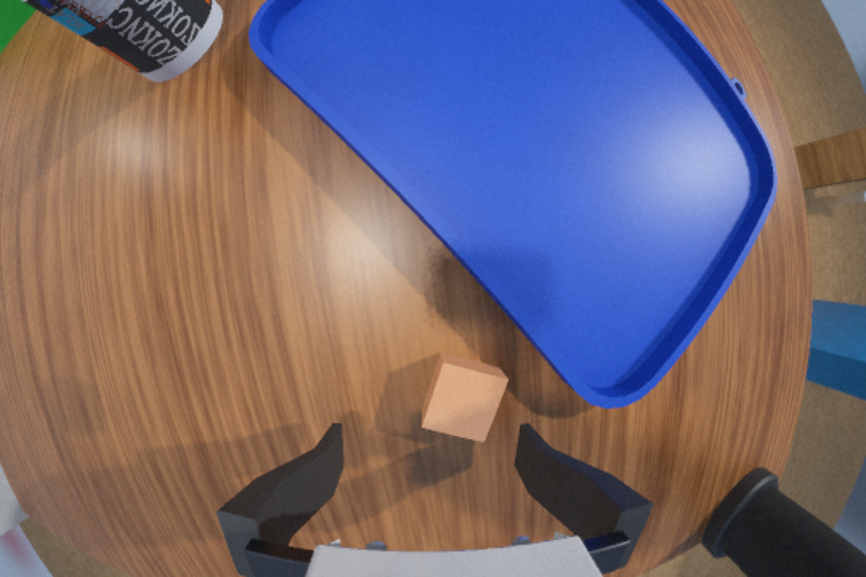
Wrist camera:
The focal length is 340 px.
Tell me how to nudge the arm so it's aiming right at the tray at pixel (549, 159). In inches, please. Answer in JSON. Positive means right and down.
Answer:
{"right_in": 2, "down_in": -5}
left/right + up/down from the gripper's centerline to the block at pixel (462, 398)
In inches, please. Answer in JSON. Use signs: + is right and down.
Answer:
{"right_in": 0, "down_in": -1}
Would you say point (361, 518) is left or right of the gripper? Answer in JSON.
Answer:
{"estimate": "left"}
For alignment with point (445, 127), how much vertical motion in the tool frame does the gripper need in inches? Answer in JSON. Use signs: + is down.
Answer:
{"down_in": -6}
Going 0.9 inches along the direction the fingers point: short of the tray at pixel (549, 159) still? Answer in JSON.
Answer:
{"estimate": false}
